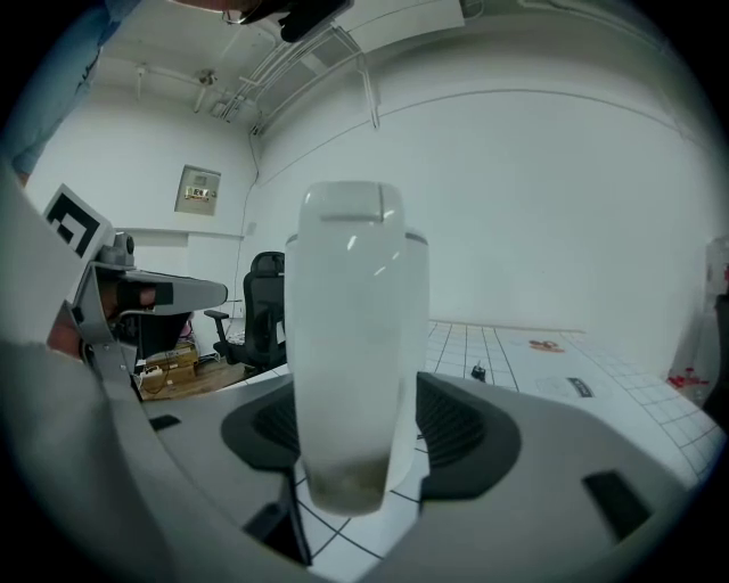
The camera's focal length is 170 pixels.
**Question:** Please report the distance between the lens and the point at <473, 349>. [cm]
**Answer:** 45.4cm

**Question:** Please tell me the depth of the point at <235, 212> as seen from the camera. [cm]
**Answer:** 159.0cm

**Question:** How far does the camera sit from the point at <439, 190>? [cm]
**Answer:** 75.8cm

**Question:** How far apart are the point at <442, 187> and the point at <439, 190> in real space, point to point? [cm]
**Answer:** 2.5cm

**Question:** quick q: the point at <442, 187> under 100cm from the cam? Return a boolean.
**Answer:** true

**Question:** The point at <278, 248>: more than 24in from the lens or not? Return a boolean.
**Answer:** true

